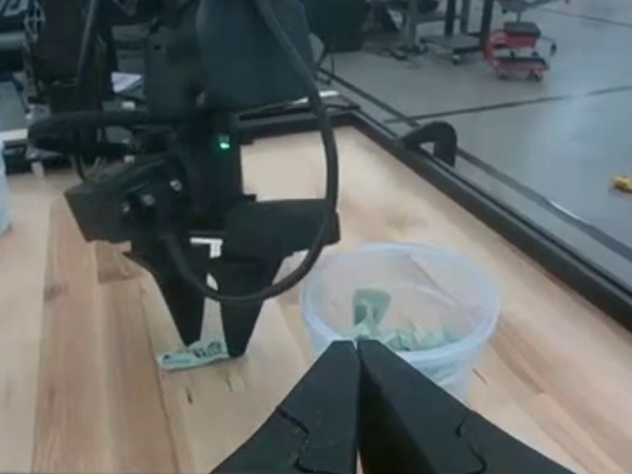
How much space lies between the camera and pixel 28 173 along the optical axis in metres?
0.674

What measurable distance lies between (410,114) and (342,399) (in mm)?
3626

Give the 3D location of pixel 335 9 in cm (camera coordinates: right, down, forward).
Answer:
(14.6, -176.0, 447.1)

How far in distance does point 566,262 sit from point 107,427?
368 mm

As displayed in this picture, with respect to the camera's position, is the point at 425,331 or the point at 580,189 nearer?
the point at 425,331

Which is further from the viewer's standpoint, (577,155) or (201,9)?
(577,155)

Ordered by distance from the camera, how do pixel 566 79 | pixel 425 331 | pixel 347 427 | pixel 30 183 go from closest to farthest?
1. pixel 347 427
2. pixel 425 331
3. pixel 30 183
4. pixel 566 79

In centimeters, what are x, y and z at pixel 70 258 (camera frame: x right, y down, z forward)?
(-22.2, 2.0, 50.4)

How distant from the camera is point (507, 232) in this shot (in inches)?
20.66

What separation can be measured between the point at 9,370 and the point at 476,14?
4.943m

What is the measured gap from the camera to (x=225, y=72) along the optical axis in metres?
0.278

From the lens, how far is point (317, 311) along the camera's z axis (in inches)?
13.54

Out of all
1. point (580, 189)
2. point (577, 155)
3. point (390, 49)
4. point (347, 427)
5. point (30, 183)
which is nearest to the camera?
point (347, 427)

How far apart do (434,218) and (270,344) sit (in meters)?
0.240

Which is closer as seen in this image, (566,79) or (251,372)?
(251,372)

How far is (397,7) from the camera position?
4.770 metres

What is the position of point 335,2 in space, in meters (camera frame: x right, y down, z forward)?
(0.145, -1.806, 4.452)

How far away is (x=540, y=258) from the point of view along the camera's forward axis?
1.596ft

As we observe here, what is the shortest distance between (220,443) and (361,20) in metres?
4.684

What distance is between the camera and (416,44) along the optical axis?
4631 mm

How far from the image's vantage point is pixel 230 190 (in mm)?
355

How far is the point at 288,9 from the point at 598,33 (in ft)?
18.908

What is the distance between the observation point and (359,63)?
15.202ft
